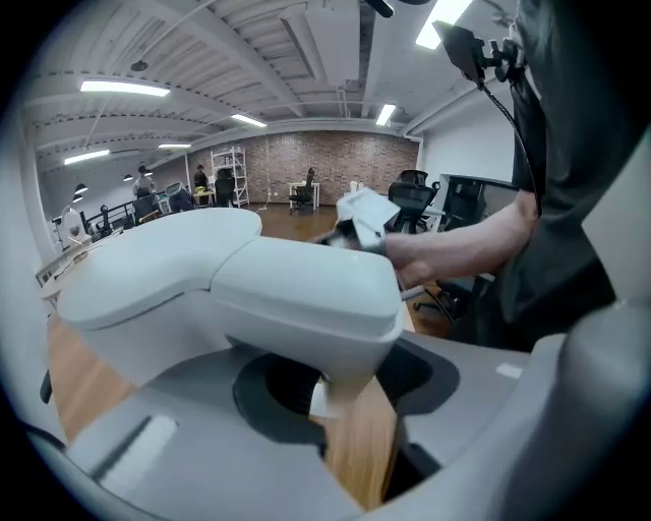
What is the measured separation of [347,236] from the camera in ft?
0.552

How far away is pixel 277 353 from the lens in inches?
2.85

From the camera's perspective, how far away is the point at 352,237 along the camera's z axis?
0.543 feet

